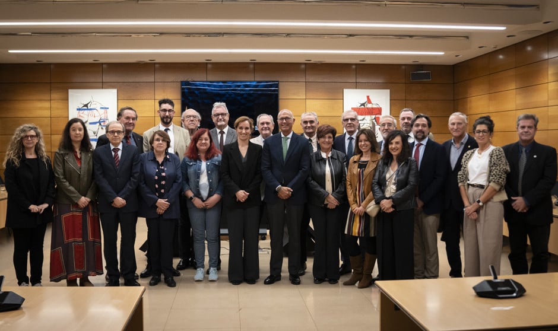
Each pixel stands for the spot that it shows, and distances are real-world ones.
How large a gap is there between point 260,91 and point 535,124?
754 cm

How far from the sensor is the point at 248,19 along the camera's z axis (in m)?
7.48

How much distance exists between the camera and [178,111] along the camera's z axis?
37.8 ft

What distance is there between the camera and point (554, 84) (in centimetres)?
854

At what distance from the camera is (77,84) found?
11445 mm

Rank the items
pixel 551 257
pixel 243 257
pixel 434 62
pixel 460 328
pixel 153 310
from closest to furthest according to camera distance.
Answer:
1. pixel 460 328
2. pixel 153 310
3. pixel 243 257
4. pixel 551 257
5. pixel 434 62

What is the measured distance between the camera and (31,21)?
7.45 m

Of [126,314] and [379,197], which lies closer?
[126,314]

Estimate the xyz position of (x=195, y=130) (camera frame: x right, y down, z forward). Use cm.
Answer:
(-109, -46, 611)

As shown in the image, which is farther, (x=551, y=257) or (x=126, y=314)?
(x=551, y=257)

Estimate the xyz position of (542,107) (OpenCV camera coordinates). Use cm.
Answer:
(494, -108, 884)

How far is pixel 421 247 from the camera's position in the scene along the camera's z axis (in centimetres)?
516

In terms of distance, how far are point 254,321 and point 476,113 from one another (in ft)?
29.0

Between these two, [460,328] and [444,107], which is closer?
[460,328]

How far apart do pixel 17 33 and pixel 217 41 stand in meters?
3.66

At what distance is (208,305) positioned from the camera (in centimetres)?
450

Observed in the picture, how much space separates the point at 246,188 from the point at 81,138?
1789 millimetres

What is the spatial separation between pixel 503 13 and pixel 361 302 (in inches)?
228

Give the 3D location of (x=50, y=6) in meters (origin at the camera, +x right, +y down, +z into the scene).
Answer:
(-3.50, -2.45, 7.25)

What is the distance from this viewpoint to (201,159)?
5.30 meters

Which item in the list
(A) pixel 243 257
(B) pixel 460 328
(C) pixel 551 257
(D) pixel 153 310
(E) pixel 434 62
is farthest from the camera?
(E) pixel 434 62

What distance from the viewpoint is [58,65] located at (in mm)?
11445

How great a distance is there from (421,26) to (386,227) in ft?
15.2
